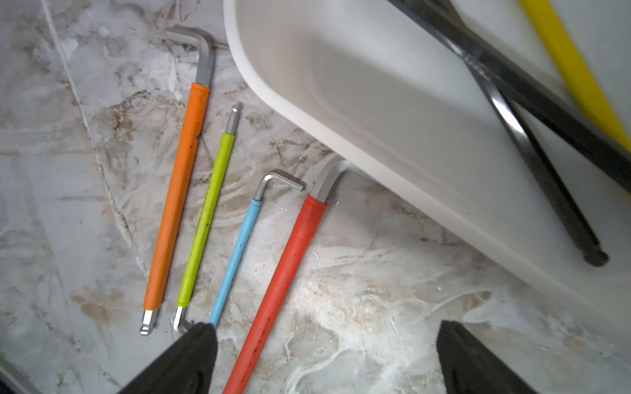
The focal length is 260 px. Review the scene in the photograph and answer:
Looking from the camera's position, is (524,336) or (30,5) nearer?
(524,336)

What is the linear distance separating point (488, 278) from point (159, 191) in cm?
22.9

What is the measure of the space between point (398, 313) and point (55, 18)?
35.0cm

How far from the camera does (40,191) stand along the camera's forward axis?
24.1 cm

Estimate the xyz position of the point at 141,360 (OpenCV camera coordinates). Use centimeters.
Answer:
(-13.8, 12.1, 21.7)

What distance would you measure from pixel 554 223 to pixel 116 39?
0.321m

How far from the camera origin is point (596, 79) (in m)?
0.118

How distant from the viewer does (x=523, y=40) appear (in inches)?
4.98

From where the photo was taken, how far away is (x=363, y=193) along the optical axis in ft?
0.520

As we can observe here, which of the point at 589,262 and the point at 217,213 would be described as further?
the point at 217,213

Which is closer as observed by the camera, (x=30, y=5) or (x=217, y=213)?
(x=217, y=213)

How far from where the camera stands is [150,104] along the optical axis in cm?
20.2

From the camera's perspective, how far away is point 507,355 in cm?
14.0

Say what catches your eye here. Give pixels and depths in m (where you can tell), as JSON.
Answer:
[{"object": "storage box", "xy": [284, 79]}, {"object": "veined marble-patterned bench", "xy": [46, 159], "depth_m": 0.238}, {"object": "thin blue key", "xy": [237, 258], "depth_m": 0.181}, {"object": "red key", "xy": [278, 294], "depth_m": 0.166}]

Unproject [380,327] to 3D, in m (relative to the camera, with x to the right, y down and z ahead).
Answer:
(0.040, 0.075, 0.160)

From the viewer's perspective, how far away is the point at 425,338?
152 millimetres

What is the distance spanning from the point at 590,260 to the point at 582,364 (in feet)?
0.177

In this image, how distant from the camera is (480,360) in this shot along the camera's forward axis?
72 millimetres
